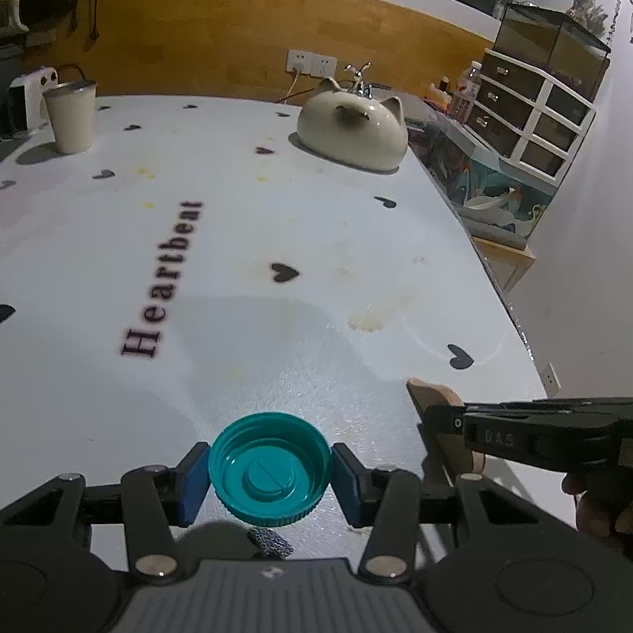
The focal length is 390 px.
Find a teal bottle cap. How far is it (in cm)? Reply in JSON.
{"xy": [271, 469], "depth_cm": 14.1}
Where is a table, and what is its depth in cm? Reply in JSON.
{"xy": [63, 273], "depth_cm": 31.2}
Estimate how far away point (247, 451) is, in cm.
14.9
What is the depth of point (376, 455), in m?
0.247
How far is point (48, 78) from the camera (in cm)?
93.4
